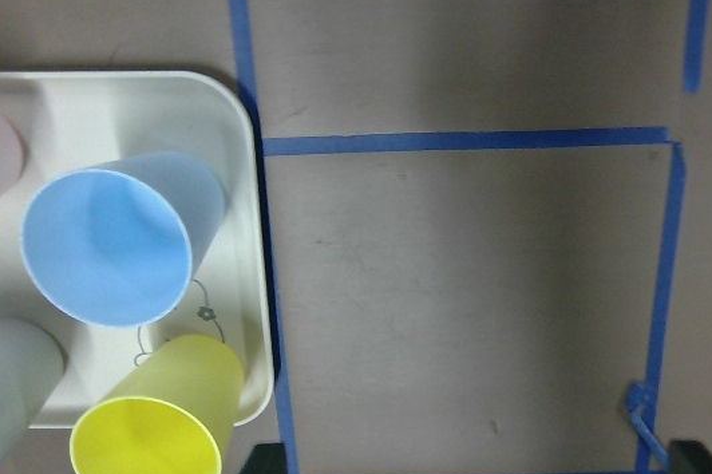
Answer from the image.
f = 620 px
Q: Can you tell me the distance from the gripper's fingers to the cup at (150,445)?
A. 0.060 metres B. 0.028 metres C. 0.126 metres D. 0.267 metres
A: D
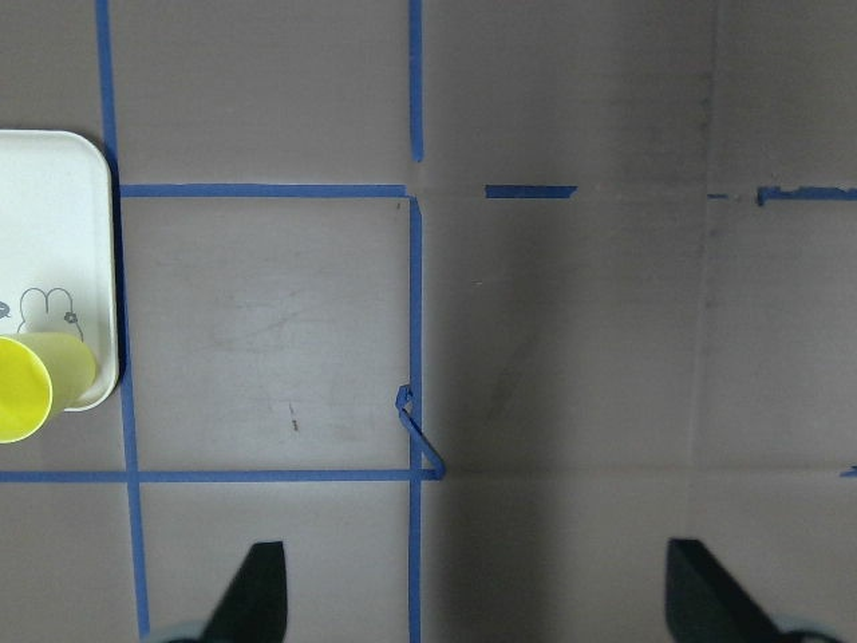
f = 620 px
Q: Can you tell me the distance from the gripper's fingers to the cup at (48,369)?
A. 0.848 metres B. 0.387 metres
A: B
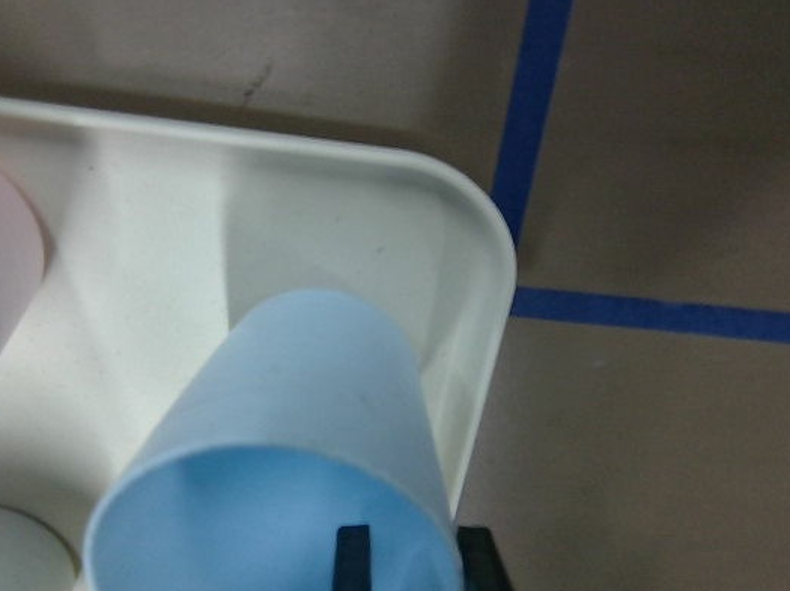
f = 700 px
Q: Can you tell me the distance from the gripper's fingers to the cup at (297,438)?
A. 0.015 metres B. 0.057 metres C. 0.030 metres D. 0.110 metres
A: B
